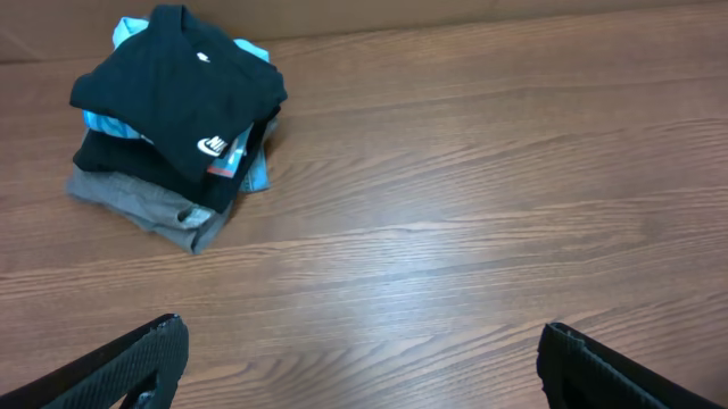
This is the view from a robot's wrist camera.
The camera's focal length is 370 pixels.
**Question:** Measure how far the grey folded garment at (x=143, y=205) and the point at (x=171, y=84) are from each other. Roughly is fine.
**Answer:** 17 cm

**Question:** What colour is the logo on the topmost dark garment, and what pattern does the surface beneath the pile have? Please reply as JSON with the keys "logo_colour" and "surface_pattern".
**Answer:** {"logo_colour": "white", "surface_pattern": "wood grain"}

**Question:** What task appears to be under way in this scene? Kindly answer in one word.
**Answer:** Folding

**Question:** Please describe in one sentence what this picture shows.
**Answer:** A small pile of folded garments lies near the upper left of a brown wood-grain surface, with two dark gripper fingers visible at the bottom corners.

